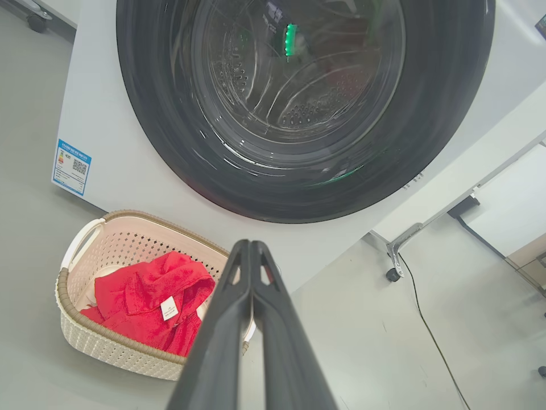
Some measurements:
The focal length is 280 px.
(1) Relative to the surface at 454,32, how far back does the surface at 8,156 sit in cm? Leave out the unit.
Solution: 15.8
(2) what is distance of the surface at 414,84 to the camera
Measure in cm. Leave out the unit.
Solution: 33.0
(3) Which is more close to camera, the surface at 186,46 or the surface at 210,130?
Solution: surface at 186,46
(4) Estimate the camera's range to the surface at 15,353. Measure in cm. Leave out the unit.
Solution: 32.7
